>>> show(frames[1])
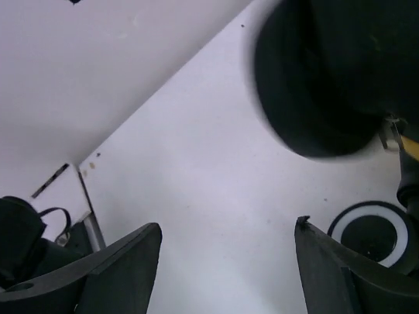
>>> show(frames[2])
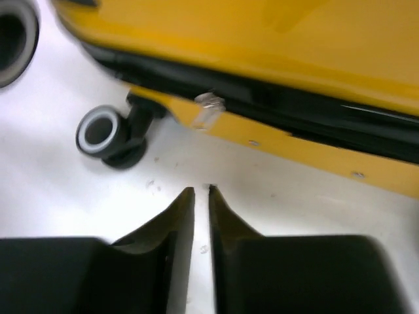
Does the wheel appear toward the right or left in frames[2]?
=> Left
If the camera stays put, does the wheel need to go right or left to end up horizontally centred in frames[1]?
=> Left
